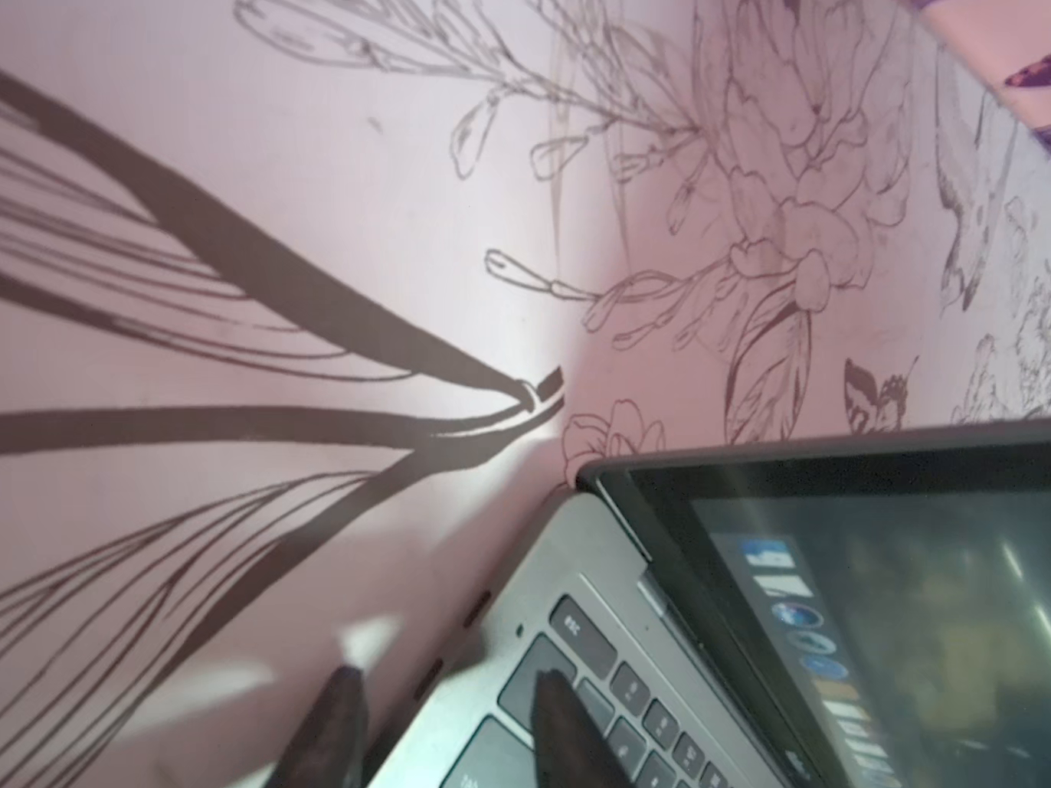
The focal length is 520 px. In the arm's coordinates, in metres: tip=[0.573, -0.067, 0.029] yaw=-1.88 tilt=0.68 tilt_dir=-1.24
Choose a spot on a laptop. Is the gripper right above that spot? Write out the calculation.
Laptop: pixel (879, 644)
Where the gripper would land: (449, 693)
Error right in the image: about 0.082 m
Error up in the image: about 0.002 m
Image right, in the arm's axes = (cos(yaw), sin(yaw)) = (cos(-1.88), sin(-1.88)) = (-0.304, -0.953)
Image up, in the arm's axes = (-sin(yaw), cos(yaw)) = (0.953, -0.304)
Move = error right * image right + error up * image up = 0.082 * (-0.304, -0.953) + 0.002 * (0.953, -0.304) = (-0.023, -0.079) m
Goal = tip + move = (0.573, -0.067) + (-0.023, -0.079) = (0.550, -0.146) m
Length of the move = sqrt((-0.023)^2 + (-0.079)^2) = 0.082 m
Lined up (within 0.02 m)? 0.082 >= 0.02, so no
